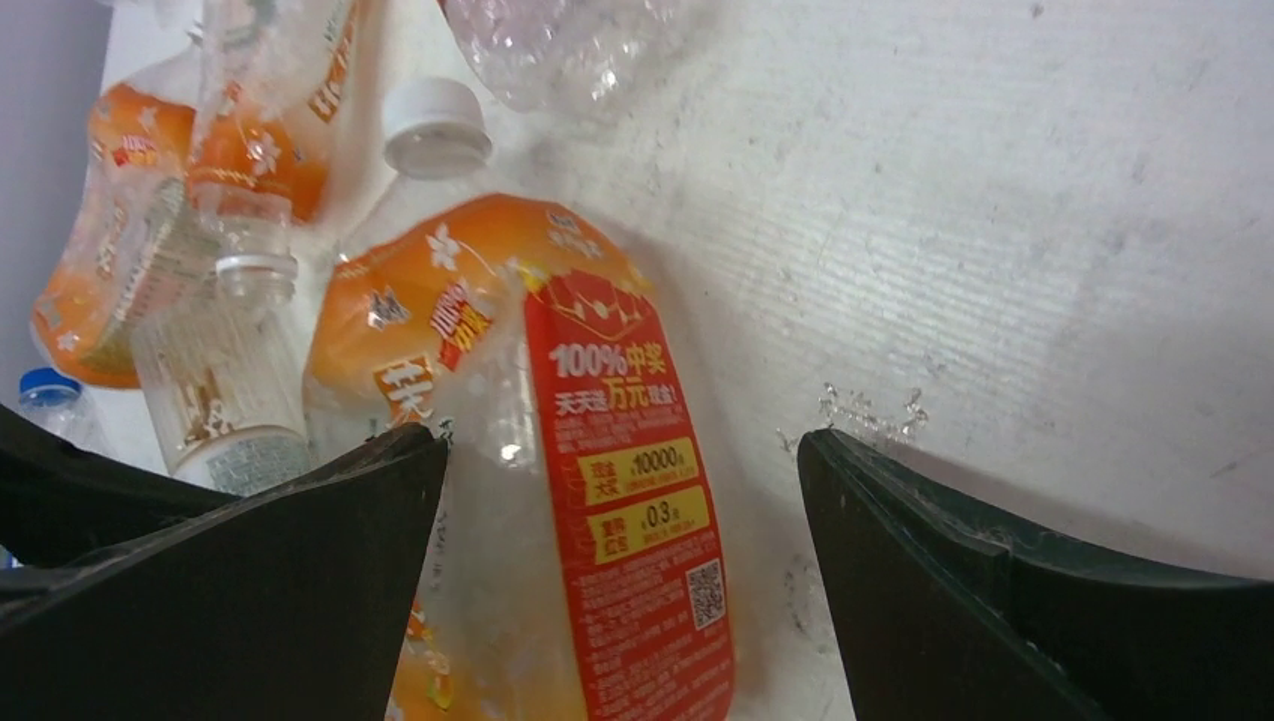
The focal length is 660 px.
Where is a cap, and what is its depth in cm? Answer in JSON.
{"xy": [431, 108], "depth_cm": 18.3}
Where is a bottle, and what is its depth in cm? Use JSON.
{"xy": [54, 406], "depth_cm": 46.6}
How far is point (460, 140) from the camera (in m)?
0.193
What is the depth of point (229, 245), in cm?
26.9
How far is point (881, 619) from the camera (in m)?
0.104
